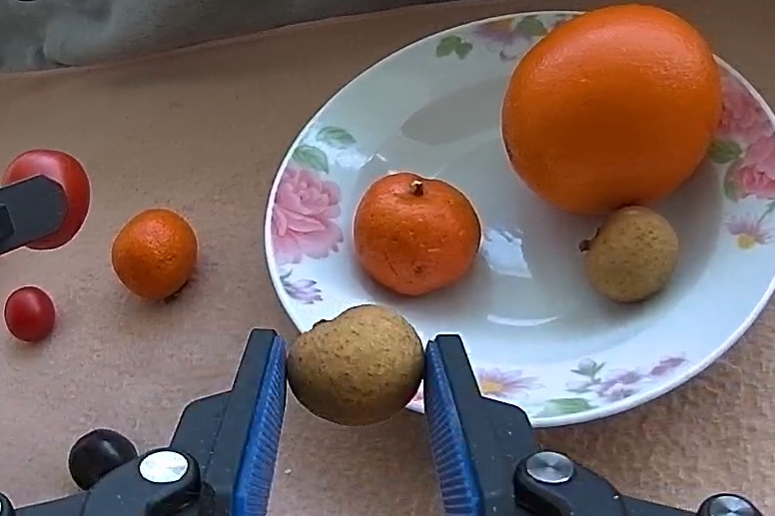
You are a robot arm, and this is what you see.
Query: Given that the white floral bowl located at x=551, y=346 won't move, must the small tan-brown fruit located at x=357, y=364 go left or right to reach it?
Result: right
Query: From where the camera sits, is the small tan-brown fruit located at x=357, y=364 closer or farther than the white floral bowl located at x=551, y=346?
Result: closer
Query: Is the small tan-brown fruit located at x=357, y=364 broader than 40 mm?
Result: No
